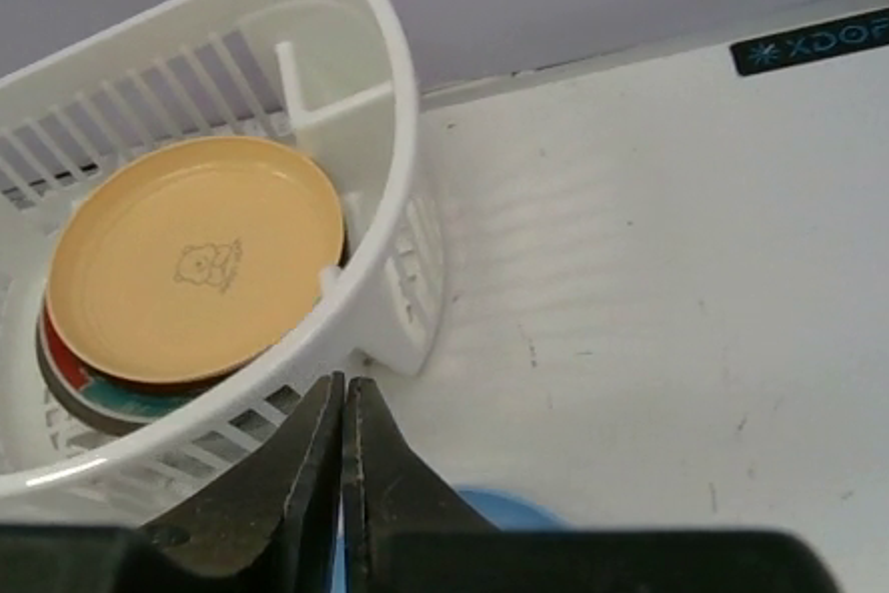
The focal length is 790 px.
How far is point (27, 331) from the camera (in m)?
0.64
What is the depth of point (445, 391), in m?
0.51
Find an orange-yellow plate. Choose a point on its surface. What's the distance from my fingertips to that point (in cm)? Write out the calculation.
Where the fingertips would meet: at (343, 396), depth ≈ 14.9 cm
Orange-yellow plate: at (187, 265), depth ≈ 52.2 cm
Ahead = object depth − fingertip depth = 52.2 − 14.9 = 37.3 cm
Right of the fingertips ≈ -12.0 cm
Down from the fingertips ≈ -4.5 cm
Distance = √(ahead² + right² + down²) = √(37.3² + (-12.0)² + (-4.5)²) = 39.4 cm
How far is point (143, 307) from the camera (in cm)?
50.5
